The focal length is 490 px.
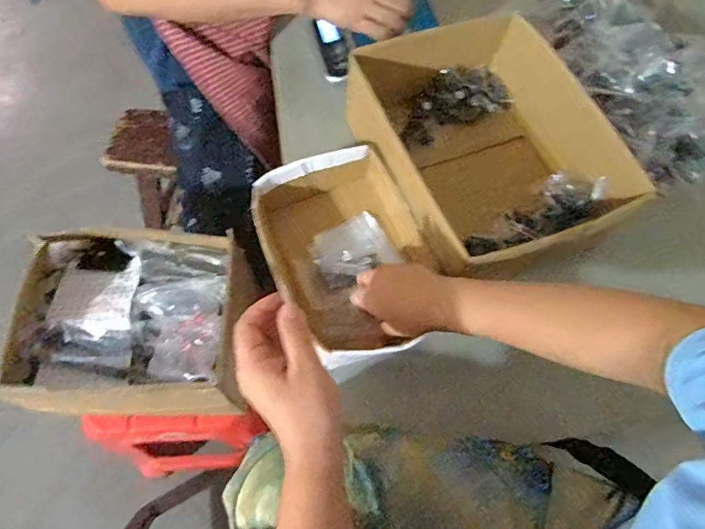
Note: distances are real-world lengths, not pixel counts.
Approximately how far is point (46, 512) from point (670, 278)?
2.127 meters

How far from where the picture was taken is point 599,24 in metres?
0.765

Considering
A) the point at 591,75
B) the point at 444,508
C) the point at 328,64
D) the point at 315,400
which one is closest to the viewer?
the point at 315,400

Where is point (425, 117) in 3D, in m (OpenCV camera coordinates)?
(0.109, -0.219, 0.725)

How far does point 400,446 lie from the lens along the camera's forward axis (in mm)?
480

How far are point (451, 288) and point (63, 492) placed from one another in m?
2.038

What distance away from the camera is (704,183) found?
706 mm

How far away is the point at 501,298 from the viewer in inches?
18.12

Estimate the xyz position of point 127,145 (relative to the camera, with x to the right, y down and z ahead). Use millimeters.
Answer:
(-500, -263, 1081)

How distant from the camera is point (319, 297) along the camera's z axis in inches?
23.46

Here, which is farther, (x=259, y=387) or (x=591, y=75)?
(x=591, y=75)

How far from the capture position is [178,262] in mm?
772

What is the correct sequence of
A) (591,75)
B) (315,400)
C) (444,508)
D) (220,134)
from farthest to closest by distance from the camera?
1. (220,134)
2. (591,75)
3. (444,508)
4. (315,400)

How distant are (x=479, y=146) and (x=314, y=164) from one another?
0.272 meters

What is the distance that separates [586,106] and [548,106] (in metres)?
0.060

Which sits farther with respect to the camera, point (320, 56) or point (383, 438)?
point (320, 56)

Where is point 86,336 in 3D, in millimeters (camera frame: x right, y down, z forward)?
(-383, 104, 700)

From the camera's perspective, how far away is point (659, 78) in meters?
0.666

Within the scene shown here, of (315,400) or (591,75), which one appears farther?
(591,75)

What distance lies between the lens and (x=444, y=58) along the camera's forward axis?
0.713 meters

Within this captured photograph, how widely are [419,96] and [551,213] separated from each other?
0.254m

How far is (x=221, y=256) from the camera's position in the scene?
2.590 ft

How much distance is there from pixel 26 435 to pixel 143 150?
1.527 metres
